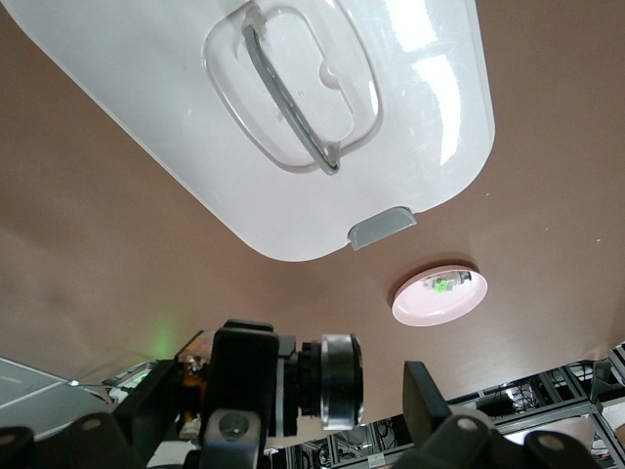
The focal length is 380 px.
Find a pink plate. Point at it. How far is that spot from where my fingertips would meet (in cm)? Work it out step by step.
Where the fingertips would meet: pixel (291, 381), depth ≈ 16.4 cm
Pink plate: pixel (439, 295), depth ≈ 71.9 cm
Ahead = object depth − fingertip depth = 71.9 − 16.4 = 55.5 cm
Right of the fingertips ≈ 24.7 cm
Down from the fingertips ≈ 4.6 cm
Total distance = √(ahead² + right² + down²) = √(55.5² + 24.7² + 4.6²) = 60.9 cm
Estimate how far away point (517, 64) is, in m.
0.417
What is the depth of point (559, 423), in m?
1.648
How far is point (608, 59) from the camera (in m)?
0.426
